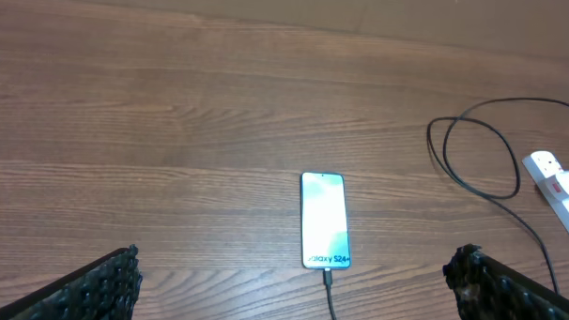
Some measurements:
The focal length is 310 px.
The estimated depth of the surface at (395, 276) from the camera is 48.0 centimeters.
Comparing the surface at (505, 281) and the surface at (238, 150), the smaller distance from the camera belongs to the surface at (505, 281).
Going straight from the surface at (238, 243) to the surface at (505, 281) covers 41.6 centimeters.
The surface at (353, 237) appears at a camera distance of 49.6 centimeters.
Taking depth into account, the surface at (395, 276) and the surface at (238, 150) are 32.8 centimeters apart.
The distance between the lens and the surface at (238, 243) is 45.9 centimeters.
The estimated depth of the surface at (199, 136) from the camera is 52.9 centimeters.
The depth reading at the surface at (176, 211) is 46.4 centimeters.
